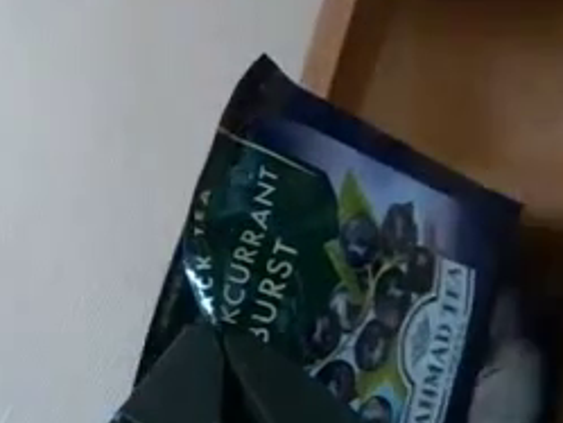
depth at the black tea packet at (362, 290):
5 inches
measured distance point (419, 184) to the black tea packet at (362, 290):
1 inch
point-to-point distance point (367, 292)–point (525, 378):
2 inches
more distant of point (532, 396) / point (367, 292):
Point (532, 396)
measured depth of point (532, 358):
7 inches
